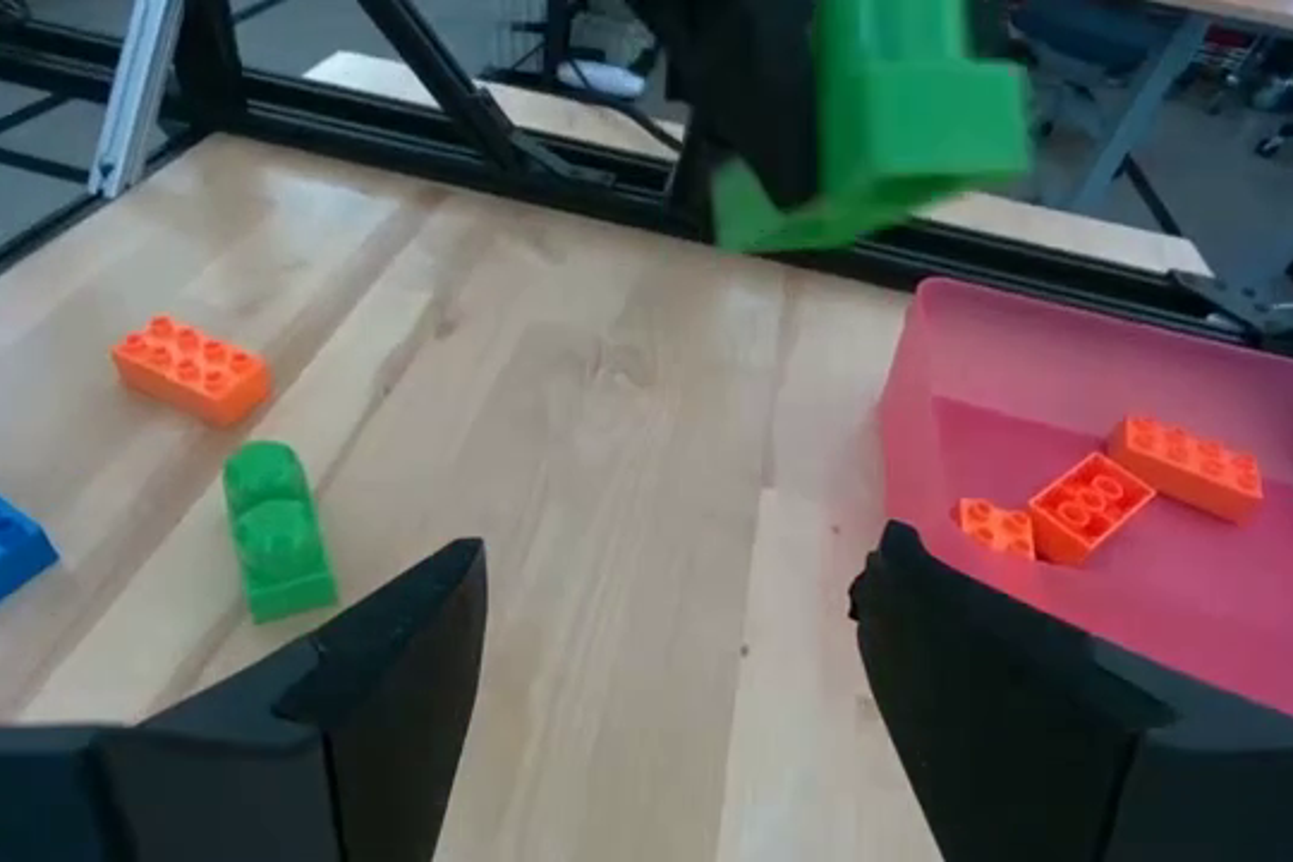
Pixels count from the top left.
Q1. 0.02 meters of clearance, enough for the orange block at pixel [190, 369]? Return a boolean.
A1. False

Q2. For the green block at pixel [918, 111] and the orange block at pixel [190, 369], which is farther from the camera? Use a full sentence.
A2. In this photo, of the green block at pixel [918, 111] and the orange block at pixel [190, 369], the more distant one is the orange block.

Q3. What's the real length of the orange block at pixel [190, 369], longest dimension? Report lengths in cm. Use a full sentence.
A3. Judging from the image, the orange block at pixel [190, 369] is about 6.9 centimeters long.

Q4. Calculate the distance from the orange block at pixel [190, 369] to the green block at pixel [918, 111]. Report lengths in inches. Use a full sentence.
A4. Taking depth into account, the orange block at pixel [190, 369] and the green block at pixel [918, 111] are 12.4 inches apart.

